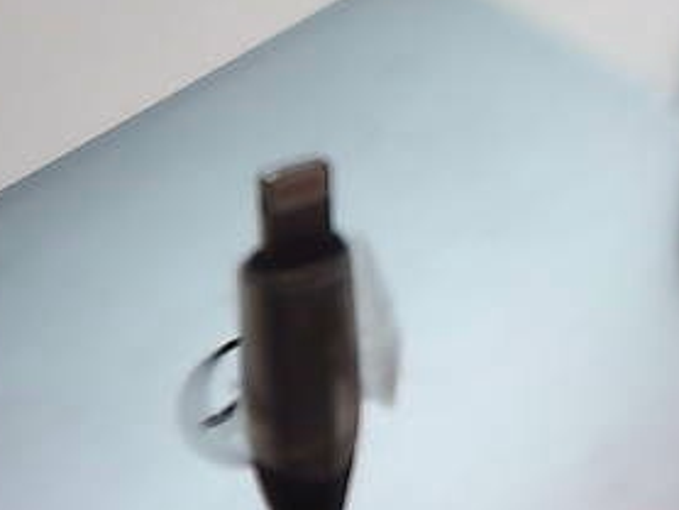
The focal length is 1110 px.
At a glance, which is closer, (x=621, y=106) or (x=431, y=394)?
(x=431, y=394)

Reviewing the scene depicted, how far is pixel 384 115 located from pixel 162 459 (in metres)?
0.135

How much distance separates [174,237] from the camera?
32.5cm

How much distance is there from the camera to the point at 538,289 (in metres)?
0.306

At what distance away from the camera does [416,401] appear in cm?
28.5

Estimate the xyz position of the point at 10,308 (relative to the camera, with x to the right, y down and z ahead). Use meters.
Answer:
(-0.089, 0.014, 0.311)

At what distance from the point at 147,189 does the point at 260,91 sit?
0.054 metres

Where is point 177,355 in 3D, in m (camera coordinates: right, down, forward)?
(-0.042, 0.026, 0.298)

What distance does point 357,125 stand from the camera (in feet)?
1.157

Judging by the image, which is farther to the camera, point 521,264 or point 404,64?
point 404,64

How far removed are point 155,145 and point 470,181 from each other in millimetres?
100

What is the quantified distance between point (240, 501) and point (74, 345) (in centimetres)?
6.6

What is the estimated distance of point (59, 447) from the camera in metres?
0.282

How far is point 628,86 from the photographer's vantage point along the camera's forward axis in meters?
0.358

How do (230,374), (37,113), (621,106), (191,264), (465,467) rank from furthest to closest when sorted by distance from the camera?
(37,113) → (621,106) → (191,264) → (230,374) → (465,467)

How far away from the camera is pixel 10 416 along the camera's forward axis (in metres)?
0.288

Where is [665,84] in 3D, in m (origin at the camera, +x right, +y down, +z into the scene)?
(0.117, -0.061, 0.389)

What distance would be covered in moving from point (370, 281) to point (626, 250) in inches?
2.92

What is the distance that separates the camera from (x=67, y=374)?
0.296 meters

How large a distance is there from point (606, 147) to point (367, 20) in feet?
0.329

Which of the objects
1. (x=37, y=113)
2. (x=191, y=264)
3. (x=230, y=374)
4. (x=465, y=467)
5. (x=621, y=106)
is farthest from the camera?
(x=37, y=113)

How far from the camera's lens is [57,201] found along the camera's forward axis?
1.105 ft

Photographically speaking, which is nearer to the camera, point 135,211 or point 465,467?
point 465,467
